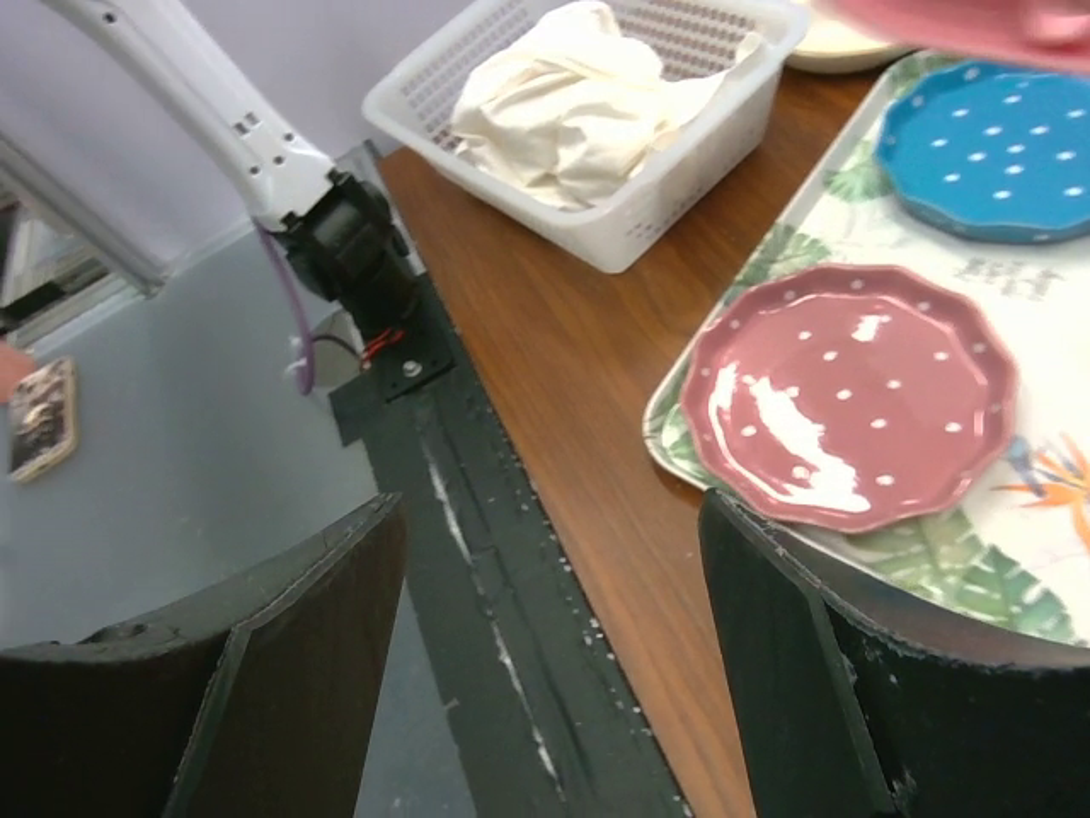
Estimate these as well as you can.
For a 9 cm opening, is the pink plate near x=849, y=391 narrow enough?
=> no
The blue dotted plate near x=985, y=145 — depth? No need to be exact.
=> 49 cm
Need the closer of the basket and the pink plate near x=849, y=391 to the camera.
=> the pink plate
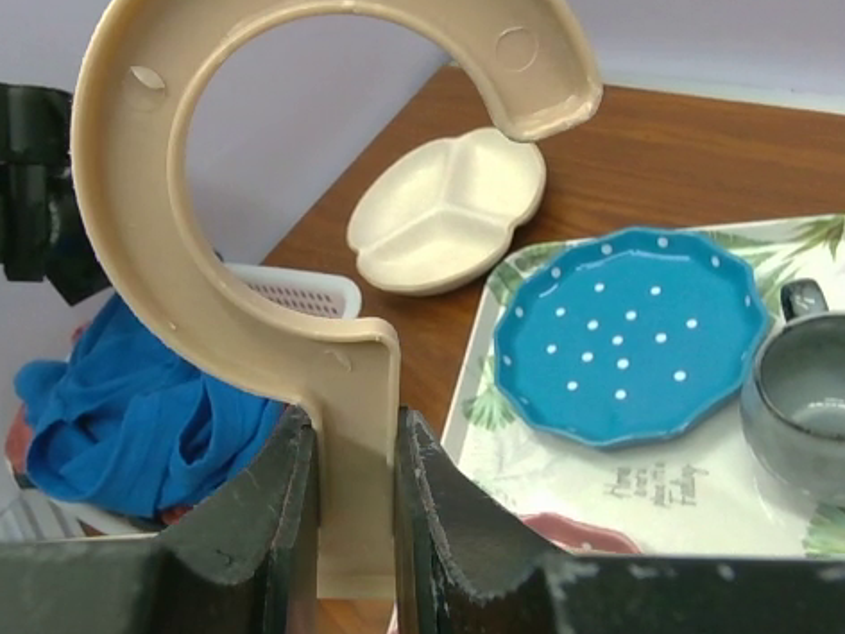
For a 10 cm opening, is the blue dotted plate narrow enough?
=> no
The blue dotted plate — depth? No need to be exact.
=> 53 cm
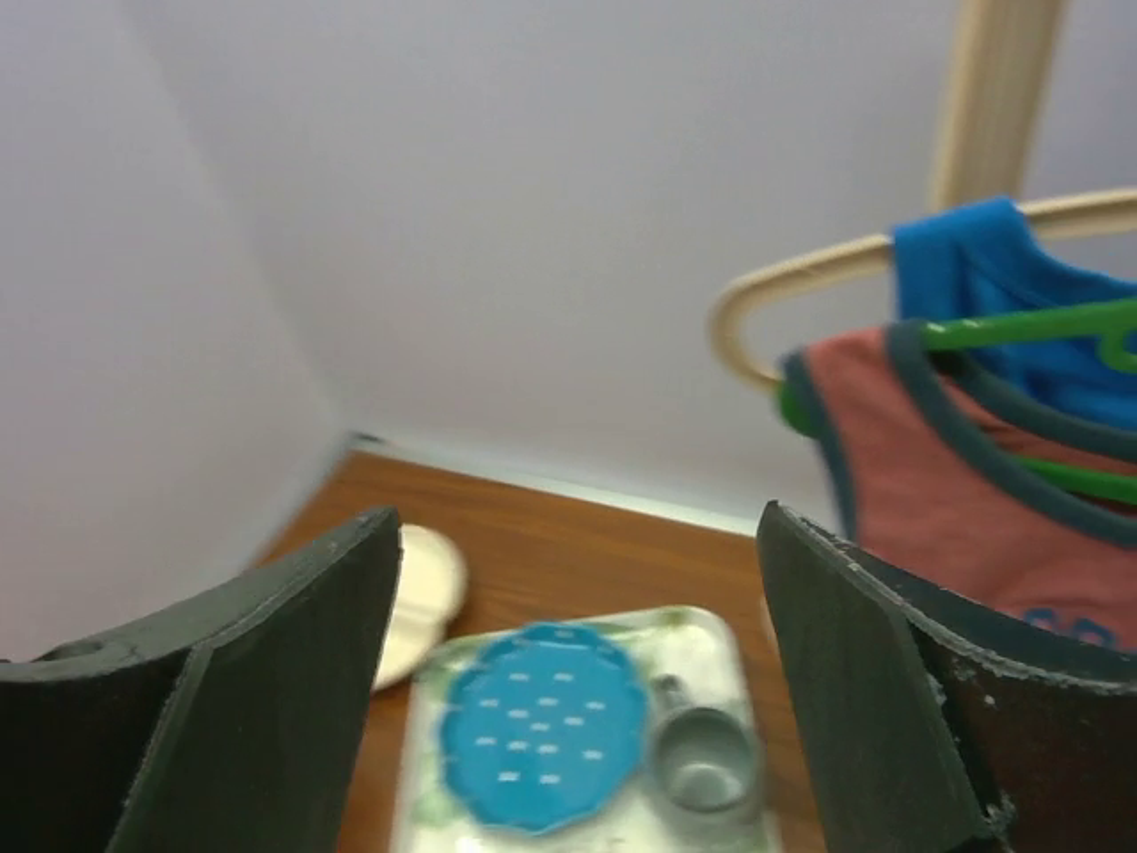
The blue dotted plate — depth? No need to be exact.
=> 63 cm
